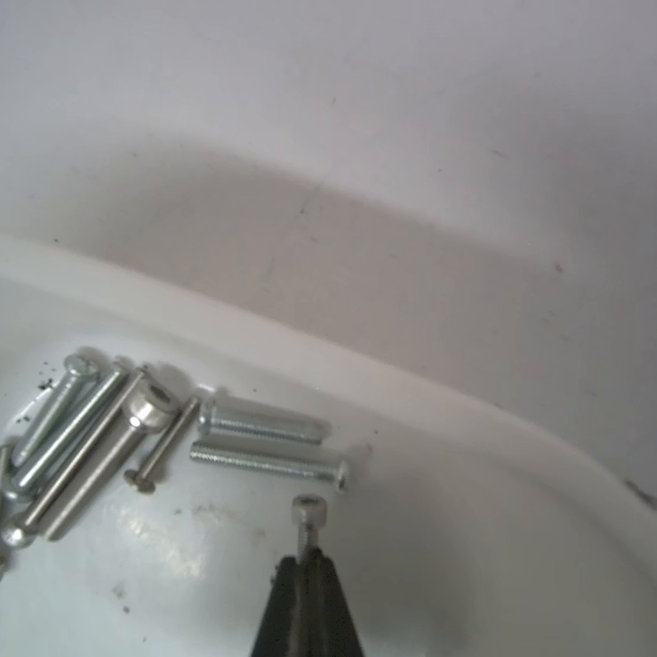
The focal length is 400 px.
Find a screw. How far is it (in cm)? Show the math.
Pixel: (209, 451)
Opposite edges: (194, 443), (348, 476)
Size in pixels = √((348 - 194)² + (476 - 443)²) = 157 px
True size ≈ 4.2 cm
Distance = focal length · true size / size in pixels = 400 · 4.2 / 157 = 10.7 cm
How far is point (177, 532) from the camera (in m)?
0.112
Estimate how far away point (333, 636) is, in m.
0.070
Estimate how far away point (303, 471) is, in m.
0.105
